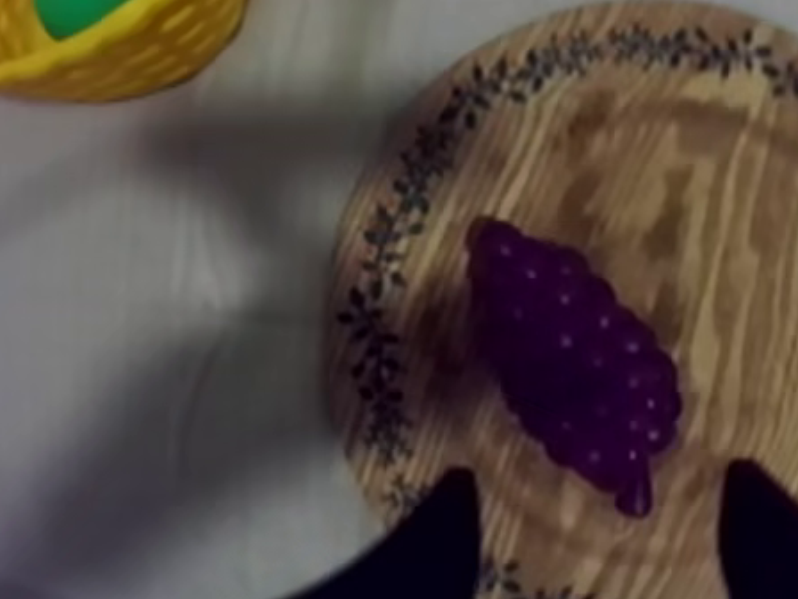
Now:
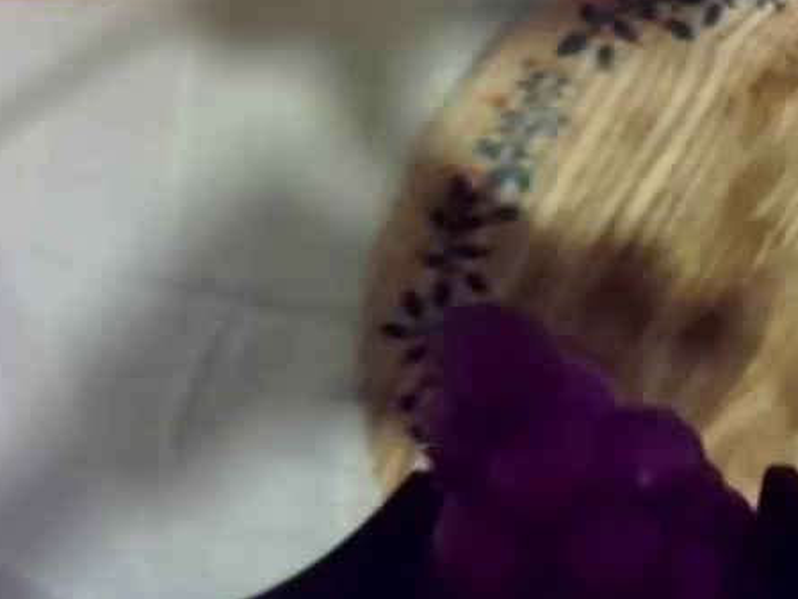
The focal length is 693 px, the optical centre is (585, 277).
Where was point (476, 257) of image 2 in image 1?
[397, 261]
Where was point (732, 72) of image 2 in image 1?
[555, 120]
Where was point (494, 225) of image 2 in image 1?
[407, 238]
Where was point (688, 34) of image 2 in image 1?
[522, 99]
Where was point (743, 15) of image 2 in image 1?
[558, 81]
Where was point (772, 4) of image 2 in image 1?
[577, 71]
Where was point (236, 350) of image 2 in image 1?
[227, 355]
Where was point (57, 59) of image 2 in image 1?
[83, 148]
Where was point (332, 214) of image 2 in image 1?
[296, 246]
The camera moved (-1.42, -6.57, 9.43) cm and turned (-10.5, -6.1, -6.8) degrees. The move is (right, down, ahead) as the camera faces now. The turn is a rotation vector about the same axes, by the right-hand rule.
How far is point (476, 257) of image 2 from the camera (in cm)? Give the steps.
In image 1: (397, 261)
Lens distortion: small
Corrected for the turn = (397, 261) rotated by (10.5, 6.1, 6.8) degrees = (482, 116)
Shift in y = 116 − 257 = -141 px
Pixels from centre = 116 − 277 = -161 px
Depth = (focal length × move down − pixels from centre × move ahead) / shift = (693 × (-6.57) − (-161) × 9.43) / (-141) = (-4553.01 − (-1518.23)) / (-141) = -3034.78 / (-141) = 21.5 cm
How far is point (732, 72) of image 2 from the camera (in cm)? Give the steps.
In image 1: (555, 120)
Lens distortion: too large to triangulate
Depth ≈ 20.3 cm
